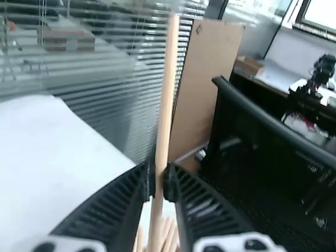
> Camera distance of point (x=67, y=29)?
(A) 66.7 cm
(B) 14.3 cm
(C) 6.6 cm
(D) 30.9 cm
(A) 66.7 cm
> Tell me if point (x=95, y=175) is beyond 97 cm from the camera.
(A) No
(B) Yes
(A) No
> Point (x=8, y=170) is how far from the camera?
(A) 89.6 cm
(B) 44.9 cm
(B) 44.9 cm
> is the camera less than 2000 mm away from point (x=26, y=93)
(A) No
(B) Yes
(B) Yes
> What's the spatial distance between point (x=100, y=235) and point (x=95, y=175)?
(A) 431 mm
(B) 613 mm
(A) 431 mm
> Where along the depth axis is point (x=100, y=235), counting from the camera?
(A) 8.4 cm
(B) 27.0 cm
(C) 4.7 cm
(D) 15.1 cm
(A) 8.4 cm
